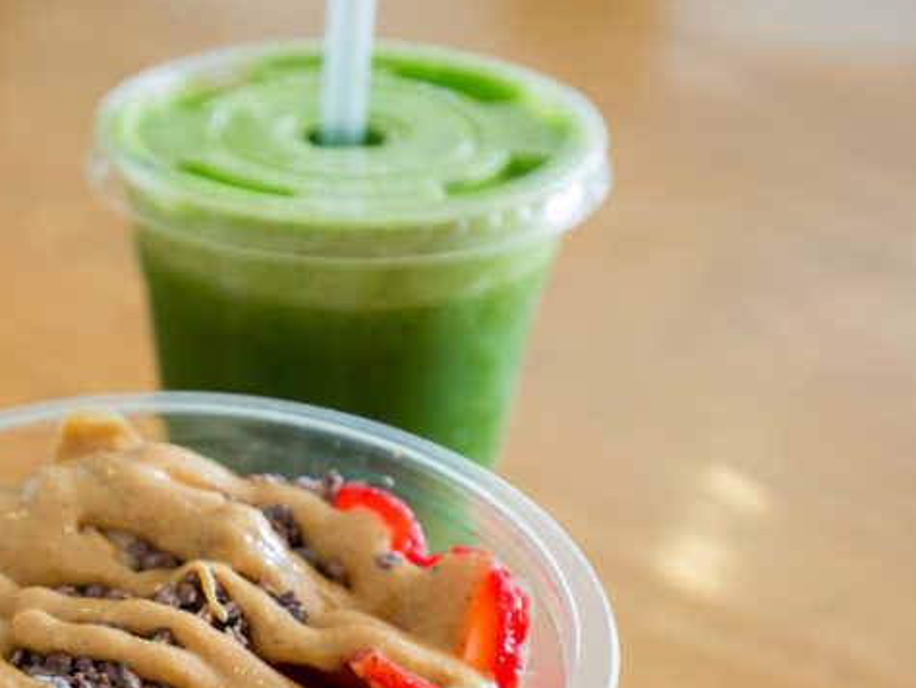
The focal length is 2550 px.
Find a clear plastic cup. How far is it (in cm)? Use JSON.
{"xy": [352, 229], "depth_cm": 43.5}
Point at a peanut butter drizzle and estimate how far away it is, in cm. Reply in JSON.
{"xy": [232, 685], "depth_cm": 36.1}
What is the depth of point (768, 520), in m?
0.537
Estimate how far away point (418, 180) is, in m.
0.448
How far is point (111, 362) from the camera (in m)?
0.592
